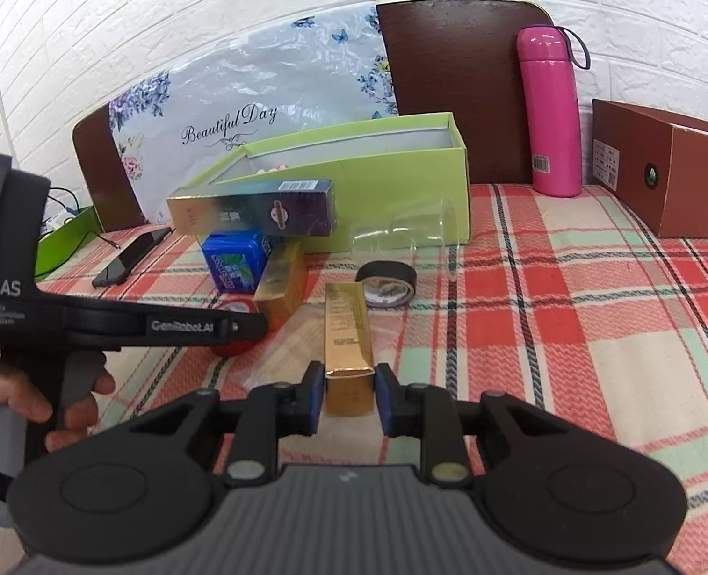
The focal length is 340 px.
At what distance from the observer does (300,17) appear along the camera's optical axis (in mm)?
345

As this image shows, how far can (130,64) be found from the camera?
0.406 meters

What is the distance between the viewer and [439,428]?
0.243ft

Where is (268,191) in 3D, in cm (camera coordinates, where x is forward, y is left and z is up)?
(24.4, 6.3, 7.0)

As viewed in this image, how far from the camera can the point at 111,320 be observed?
0.373ft

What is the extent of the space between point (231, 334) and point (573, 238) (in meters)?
0.282

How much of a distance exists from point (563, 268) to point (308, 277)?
8.35 inches

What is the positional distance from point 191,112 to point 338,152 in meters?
0.239

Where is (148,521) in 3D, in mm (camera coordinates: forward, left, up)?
(37, 31, -36)

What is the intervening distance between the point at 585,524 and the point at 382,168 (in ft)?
0.842

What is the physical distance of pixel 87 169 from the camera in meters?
0.533

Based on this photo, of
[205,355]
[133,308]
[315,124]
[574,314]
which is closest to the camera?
[133,308]

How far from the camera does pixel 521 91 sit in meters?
0.329

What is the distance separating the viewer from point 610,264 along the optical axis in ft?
0.744

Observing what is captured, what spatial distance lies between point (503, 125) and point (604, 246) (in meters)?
0.200

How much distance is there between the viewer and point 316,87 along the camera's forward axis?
0.381 metres

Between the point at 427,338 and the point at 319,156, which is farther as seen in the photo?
the point at 319,156

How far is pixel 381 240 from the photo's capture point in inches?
10.51

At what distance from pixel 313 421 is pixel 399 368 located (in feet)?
0.377

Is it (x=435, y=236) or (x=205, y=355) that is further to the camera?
(x=435, y=236)

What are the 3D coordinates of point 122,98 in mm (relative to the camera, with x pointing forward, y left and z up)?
(427, 390, 321)

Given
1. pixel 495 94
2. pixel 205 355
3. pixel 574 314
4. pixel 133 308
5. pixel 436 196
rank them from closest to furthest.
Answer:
pixel 133 308, pixel 574 314, pixel 205 355, pixel 436 196, pixel 495 94
